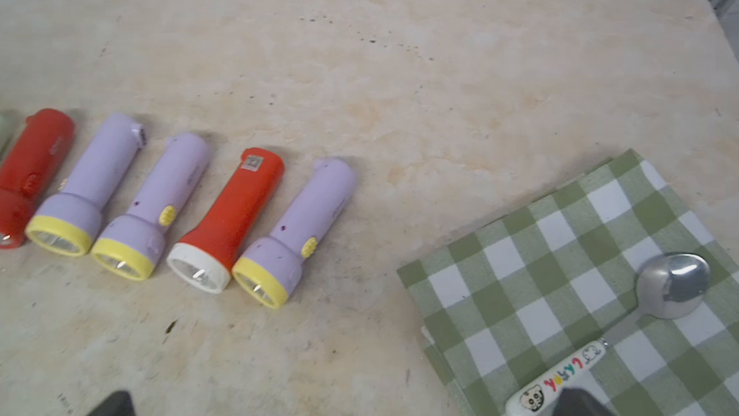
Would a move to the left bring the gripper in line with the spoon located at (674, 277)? No.
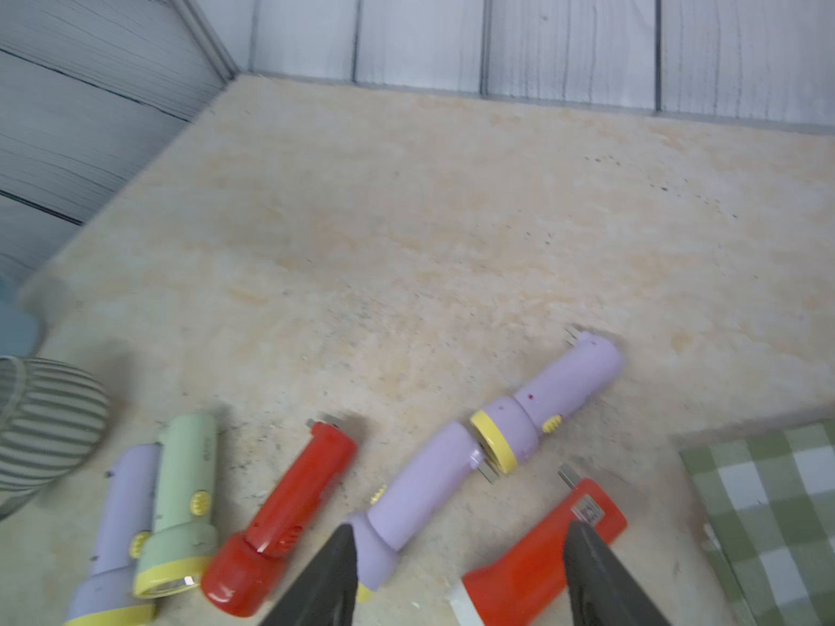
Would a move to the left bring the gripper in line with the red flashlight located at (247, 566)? Yes.
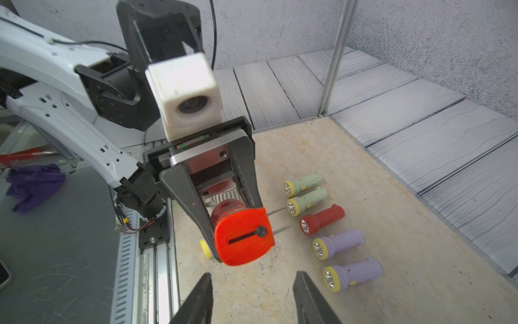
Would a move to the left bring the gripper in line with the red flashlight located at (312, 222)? No.
